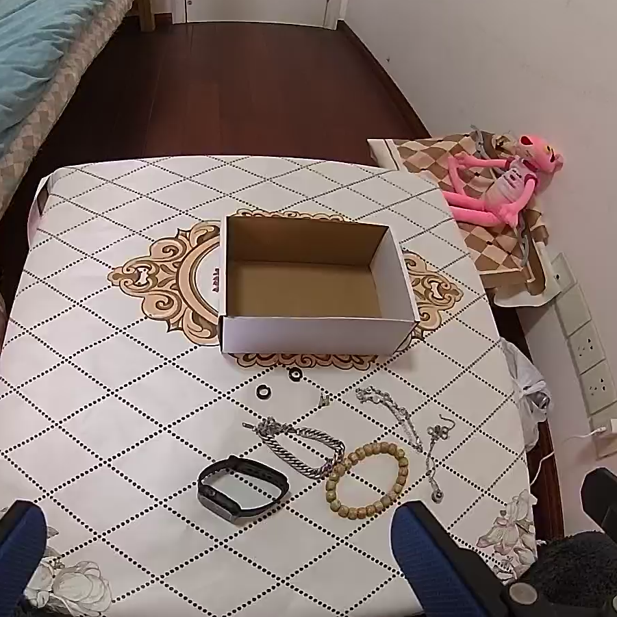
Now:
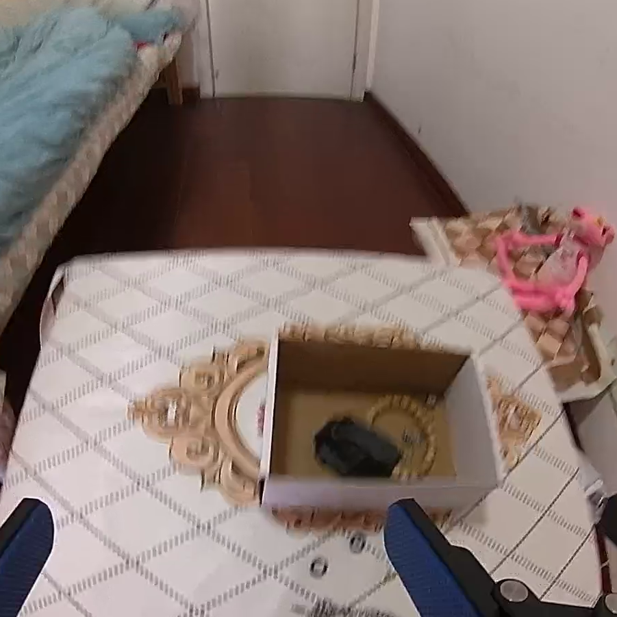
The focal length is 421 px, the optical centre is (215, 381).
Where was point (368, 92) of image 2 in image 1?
[341, 22]
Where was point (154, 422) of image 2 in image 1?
[129, 283]
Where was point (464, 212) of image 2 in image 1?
[425, 137]
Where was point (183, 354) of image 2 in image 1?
[152, 231]
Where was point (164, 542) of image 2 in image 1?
[138, 376]
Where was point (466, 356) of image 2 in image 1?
[385, 227]
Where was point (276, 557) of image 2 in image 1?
[229, 383]
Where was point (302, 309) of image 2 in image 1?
[253, 199]
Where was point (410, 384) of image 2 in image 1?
[343, 259]
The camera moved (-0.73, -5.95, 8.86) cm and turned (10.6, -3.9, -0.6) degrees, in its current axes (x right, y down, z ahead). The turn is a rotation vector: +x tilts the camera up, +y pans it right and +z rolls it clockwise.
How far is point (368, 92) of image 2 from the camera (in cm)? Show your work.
Same point in image 1: (341, 22)
Lens distortion: too large to triangulate
Depth by eye ≈ 187.0 cm
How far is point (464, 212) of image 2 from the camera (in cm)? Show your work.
Same point in image 1: (425, 137)
Lens distortion: too large to triangulate
Depth by eye ≈ 117.5 cm
